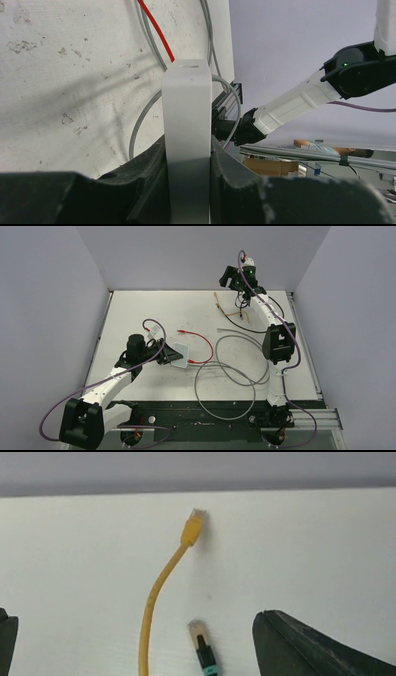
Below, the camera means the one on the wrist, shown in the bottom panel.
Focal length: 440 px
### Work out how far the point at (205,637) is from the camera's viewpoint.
around 13.6 inches

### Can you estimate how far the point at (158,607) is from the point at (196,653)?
around 2.1 inches

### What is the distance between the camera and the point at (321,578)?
around 13.3 inches

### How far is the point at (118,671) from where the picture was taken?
around 14.1 inches

